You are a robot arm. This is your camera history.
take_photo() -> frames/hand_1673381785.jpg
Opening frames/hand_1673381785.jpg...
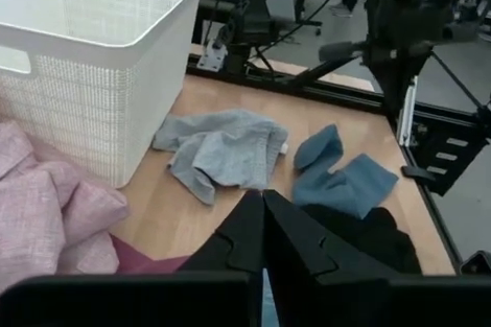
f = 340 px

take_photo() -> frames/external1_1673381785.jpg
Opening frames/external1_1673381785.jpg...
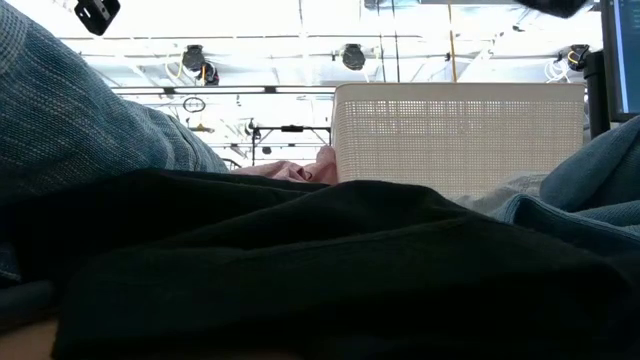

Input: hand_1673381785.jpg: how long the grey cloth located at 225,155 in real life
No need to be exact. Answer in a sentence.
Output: Judging from the image, the grey cloth located at 225,155 is about 185 mm long.
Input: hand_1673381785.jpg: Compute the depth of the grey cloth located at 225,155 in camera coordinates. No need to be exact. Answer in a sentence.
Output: Relative to the camera, the grey cloth located at 225,155 sits at a depth of 507 mm.
